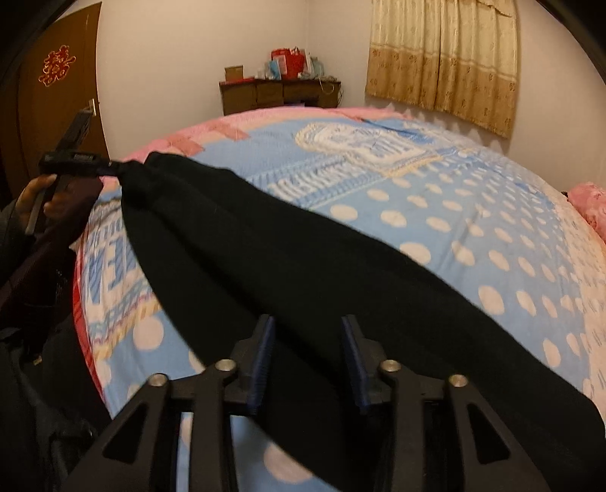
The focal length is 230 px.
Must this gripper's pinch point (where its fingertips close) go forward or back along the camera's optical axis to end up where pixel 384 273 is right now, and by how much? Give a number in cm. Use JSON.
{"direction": "forward", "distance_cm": 2.9}

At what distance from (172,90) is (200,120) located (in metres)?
0.448

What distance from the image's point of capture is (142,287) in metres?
0.176

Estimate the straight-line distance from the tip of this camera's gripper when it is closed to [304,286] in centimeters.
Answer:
2.7

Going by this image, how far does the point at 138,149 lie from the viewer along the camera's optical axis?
1486mm

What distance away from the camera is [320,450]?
0.087 m

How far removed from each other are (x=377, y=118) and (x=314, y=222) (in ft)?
2.853

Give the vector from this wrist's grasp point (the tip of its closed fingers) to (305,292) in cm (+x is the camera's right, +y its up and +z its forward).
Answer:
(-0.1, 1.6, 1.4)

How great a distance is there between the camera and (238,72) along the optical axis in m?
1.603

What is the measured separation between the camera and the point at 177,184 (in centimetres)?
24.3

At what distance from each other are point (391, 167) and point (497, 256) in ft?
0.815

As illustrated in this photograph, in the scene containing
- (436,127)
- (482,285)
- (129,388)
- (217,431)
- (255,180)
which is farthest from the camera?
(436,127)

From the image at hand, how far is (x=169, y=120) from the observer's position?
1.569 m

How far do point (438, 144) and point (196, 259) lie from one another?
73.3 cm

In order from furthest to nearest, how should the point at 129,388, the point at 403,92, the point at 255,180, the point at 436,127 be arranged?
the point at 403,92 > the point at 436,127 > the point at 255,180 > the point at 129,388

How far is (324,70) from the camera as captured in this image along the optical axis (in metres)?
2.068

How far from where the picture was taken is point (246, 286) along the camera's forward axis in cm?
14.9

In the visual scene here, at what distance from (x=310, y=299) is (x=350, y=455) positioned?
9.5 cm

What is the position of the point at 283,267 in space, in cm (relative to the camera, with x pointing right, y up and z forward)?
(-1.5, -0.5, 15.8)

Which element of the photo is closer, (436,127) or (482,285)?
(482,285)

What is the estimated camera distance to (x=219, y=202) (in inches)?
9.06

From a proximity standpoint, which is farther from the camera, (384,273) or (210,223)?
(210,223)

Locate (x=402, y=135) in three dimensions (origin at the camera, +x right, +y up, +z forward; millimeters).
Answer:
(295, 379, 590)

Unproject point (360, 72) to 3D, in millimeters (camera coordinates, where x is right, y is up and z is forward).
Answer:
(582, 1987, 1823)

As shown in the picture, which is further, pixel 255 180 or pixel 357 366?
pixel 255 180

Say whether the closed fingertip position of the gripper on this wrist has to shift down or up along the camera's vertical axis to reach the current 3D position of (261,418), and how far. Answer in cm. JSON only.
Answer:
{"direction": "down", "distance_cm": 4.5}

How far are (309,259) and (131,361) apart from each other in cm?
16.1
